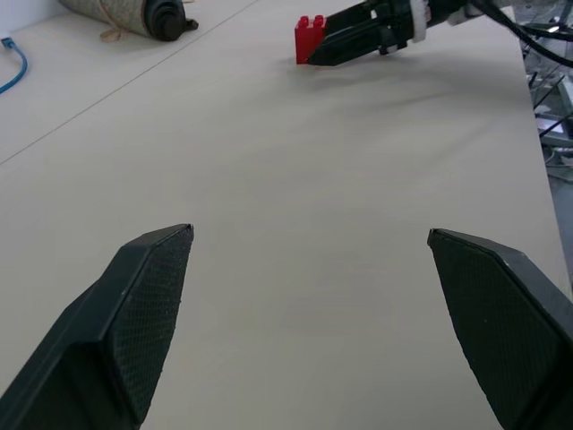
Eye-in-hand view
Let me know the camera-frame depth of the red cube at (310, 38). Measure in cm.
36.5cm
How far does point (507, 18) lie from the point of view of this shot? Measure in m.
0.322m
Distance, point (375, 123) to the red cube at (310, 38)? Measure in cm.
14.3cm
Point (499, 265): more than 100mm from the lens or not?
no
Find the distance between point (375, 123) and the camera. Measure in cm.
28.6cm
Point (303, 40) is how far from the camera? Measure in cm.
36.9cm
